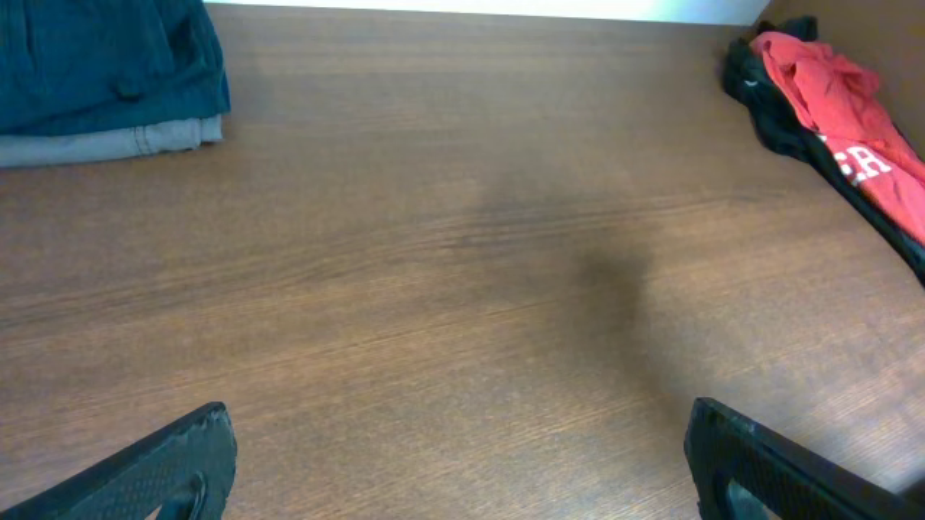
the grey garment at x=171, y=136 forward separation from the gripper tips along the gripper's axis:
33.8 centimetres
the cloth at x=110, y=62 alignment move from the gripper axis:
28.9 centimetres to the left, 5.1 centimetres up
L/R of the grey garment at x=171, y=136 w.r.t. gripper:
left
